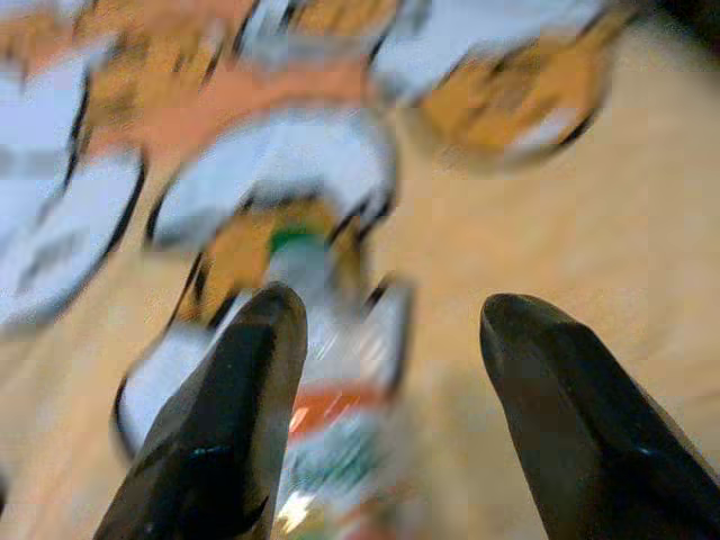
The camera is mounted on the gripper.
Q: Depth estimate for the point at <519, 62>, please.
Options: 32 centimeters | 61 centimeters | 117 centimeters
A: 32 centimeters
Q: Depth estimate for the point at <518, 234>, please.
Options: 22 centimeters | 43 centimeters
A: 22 centimeters
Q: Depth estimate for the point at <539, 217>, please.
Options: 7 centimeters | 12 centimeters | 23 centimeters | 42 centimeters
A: 23 centimeters
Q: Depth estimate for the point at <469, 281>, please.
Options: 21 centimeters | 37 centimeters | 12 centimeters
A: 21 centimeters
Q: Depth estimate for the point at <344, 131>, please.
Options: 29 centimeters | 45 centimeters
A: 29 centimeters
